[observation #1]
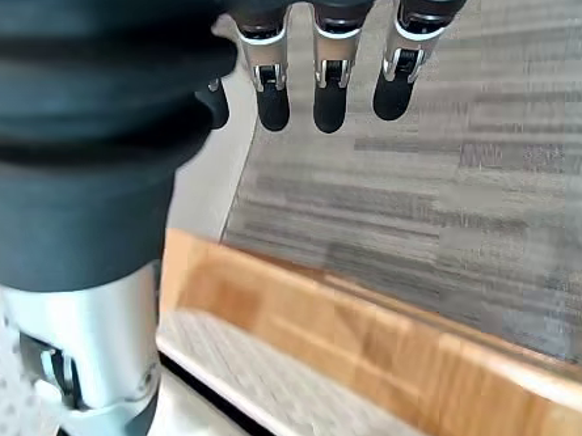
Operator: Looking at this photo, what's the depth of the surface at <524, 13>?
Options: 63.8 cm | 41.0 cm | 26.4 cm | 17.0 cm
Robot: 63.8 cm
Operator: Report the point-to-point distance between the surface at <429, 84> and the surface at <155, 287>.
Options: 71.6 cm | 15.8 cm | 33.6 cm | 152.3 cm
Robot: 71.6 cm
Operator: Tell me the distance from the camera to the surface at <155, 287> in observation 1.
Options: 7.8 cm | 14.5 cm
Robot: 7.8 cm
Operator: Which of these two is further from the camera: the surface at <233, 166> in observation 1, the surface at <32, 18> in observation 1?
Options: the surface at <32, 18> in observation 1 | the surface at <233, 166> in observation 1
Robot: the surface at <233, 166> in observation 1
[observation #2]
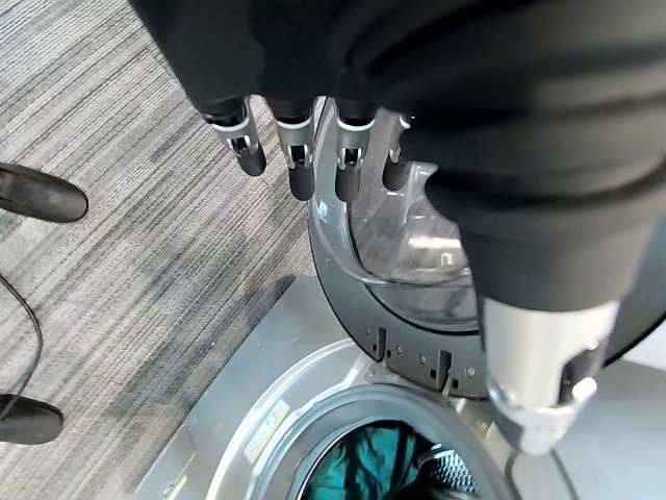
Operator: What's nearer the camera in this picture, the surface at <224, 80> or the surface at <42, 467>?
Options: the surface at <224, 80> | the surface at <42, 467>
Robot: the surface at <224, 80>
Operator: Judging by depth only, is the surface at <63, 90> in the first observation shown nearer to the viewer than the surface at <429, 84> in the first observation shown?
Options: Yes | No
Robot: Yes
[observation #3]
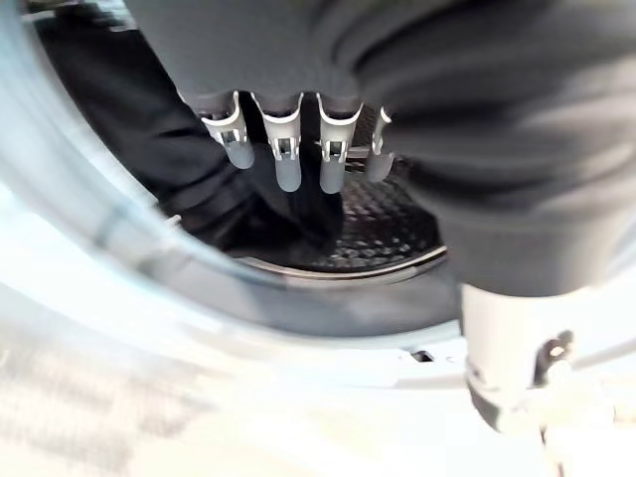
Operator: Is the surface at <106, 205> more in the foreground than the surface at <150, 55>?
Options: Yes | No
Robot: No
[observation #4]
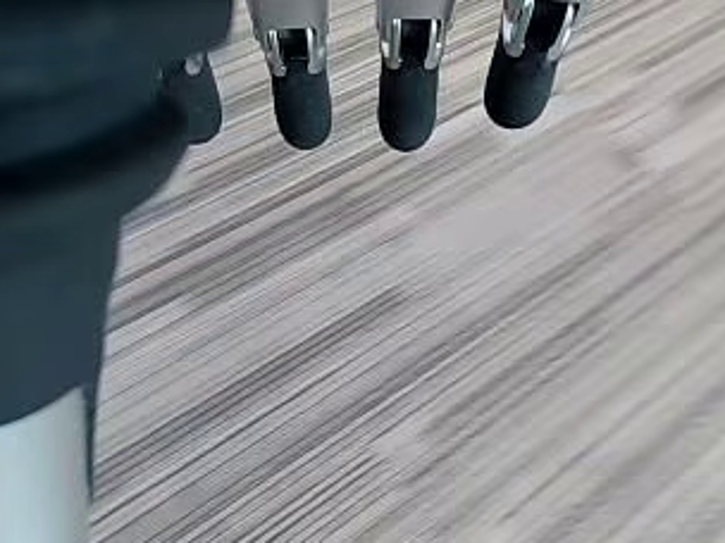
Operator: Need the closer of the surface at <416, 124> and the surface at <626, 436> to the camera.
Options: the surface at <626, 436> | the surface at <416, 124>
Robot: the surface at <416, 124>
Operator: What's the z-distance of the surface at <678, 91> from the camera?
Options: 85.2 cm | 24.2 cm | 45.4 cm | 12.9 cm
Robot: 85.2 cm
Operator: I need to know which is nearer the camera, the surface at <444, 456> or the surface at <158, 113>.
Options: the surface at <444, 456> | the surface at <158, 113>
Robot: the surface at <158, 113>
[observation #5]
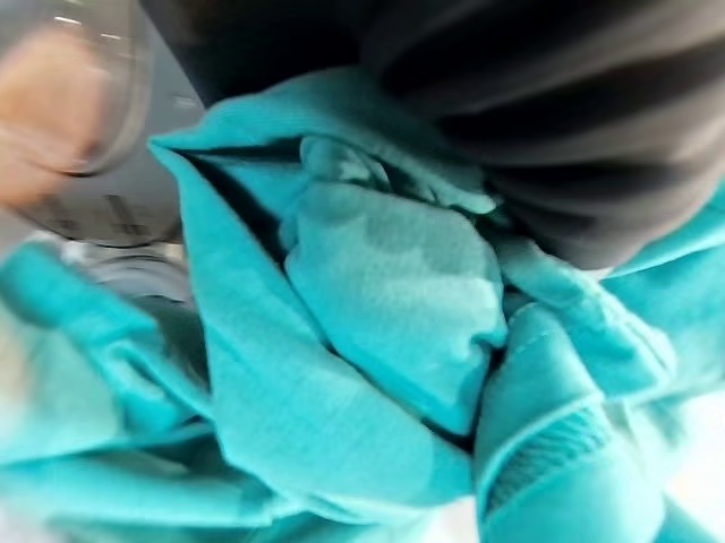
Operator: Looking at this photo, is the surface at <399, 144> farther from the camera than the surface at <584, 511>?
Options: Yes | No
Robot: No
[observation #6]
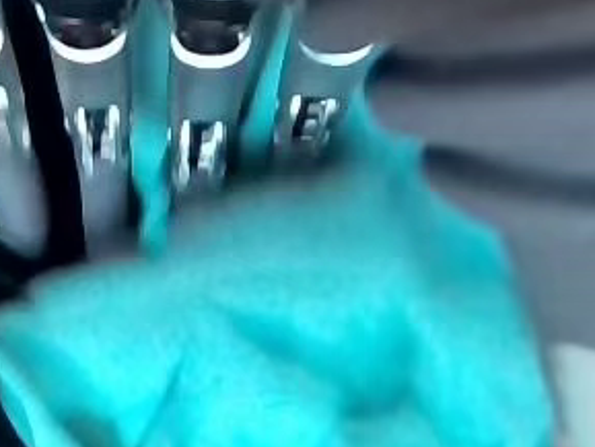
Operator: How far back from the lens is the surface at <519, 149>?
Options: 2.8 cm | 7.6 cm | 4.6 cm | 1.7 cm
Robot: 7.6 cm
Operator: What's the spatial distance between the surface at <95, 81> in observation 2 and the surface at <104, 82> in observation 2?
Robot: 1.2 cm
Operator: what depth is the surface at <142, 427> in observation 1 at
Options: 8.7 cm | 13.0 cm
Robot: 8.7 cm
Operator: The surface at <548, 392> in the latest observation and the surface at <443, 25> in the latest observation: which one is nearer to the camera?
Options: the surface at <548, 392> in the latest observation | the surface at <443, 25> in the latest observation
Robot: the surface at <443, 25> in the latest observation
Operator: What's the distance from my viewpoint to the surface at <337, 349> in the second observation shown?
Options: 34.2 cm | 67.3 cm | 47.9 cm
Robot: 47.9 cm
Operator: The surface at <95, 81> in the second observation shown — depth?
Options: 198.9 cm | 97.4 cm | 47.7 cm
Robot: 47.7 cm
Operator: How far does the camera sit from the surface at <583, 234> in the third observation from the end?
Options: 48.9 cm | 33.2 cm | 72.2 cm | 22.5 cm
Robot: 72.2 cm
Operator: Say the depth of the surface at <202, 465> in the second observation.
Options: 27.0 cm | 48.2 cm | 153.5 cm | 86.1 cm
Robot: 48.2 cm
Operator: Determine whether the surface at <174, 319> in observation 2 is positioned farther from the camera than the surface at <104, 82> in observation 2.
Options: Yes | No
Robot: Yes
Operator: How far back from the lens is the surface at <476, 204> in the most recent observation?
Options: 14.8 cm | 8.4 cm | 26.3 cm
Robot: 8.4 cm
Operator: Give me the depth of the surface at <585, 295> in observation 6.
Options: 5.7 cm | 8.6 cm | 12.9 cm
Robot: 8.6 cm
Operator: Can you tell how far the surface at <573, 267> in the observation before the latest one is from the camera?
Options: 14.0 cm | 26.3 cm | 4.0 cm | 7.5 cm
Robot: 7.5 cm
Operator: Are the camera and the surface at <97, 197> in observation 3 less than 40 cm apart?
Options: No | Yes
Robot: Yes
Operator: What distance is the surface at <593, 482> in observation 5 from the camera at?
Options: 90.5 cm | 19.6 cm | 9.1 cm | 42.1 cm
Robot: 9.1 cm
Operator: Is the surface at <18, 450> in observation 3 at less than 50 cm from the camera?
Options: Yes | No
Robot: Yes
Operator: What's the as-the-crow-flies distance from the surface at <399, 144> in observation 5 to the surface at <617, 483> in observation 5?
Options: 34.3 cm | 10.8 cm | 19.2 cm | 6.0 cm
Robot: 10.8 cm
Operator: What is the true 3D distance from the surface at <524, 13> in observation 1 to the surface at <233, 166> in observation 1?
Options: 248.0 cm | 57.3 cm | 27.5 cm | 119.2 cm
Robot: 57.3 cm
